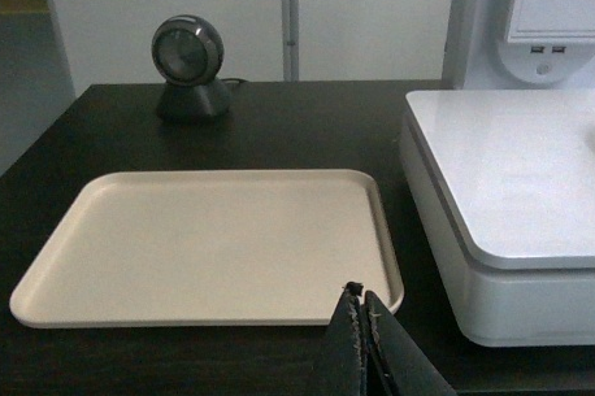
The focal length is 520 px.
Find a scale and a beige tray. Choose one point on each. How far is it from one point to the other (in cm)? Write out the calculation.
Scale: at (561, 282), depth ~ 32.1 cm
Beige tray: at (174, 247), depth ~ 46.7 cm
Difference in the image plane ~ 27.7 cm
Depth difference = 46.7 - 32.1 = 14.6 cm
Distance = sqrt(difference in the image plane**2 + depth difference**2) = sqrt(27.7**2 + 14.6**2) = 31.3 cm
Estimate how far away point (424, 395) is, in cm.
7.1
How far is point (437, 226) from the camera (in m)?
0.409
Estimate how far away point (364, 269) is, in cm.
43.2
